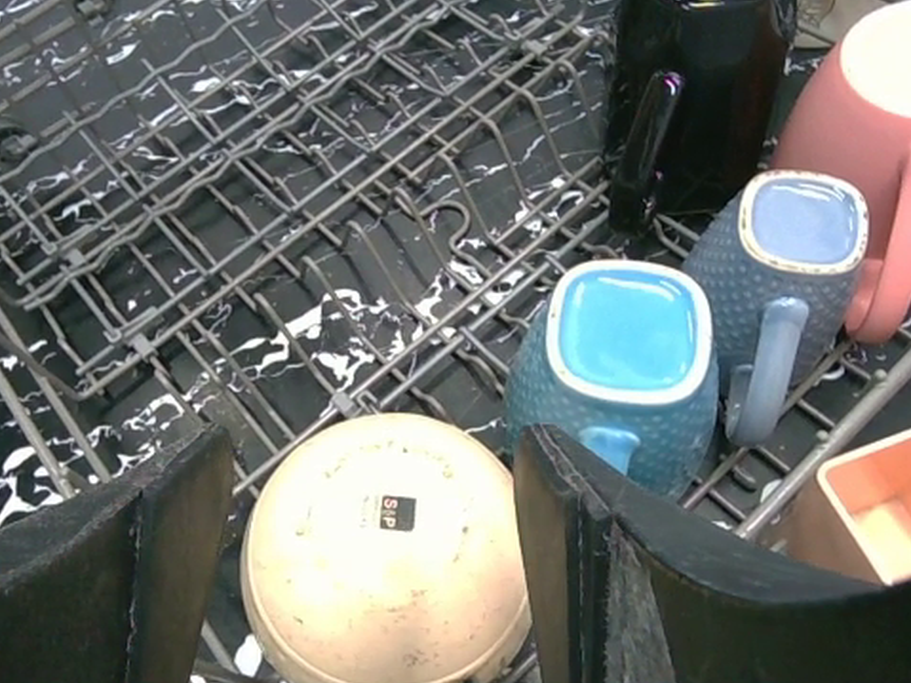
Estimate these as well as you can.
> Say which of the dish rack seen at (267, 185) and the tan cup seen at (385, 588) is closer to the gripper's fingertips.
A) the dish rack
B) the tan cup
B
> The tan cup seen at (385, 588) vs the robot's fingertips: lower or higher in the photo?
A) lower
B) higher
A
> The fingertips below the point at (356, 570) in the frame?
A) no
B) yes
A
